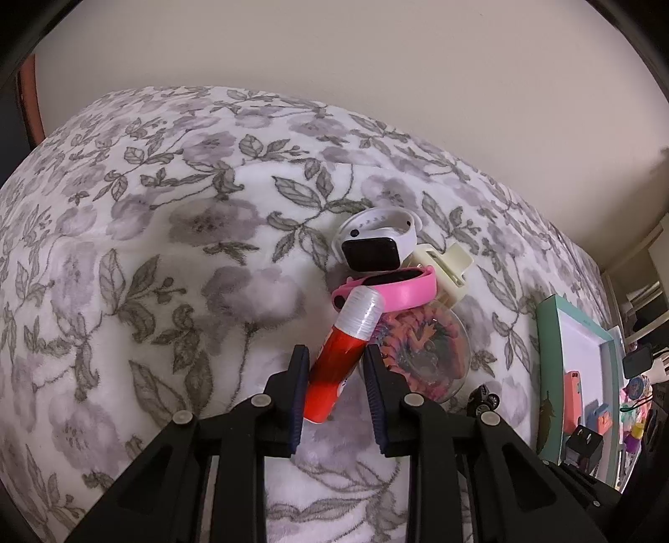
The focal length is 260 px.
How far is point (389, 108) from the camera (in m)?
0.31
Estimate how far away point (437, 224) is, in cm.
23.3
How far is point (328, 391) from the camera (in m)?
0.12
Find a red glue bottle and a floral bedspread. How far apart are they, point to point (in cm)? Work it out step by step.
Red glue bottle: pixel (354, 327), depth: about 11.2 cm
Floral bedspread: pixel (168, 265), depth: about 15.2 cm
Difference in the image plane: about 12.9 cm
Depth difference = 15.2 - 11.2 = 4.0 cm
Total distance = sqrt(difference in the image plane^2 + depth difference^2) = sqrt(12.9^2 + 4.0^2) = 13.5 cm
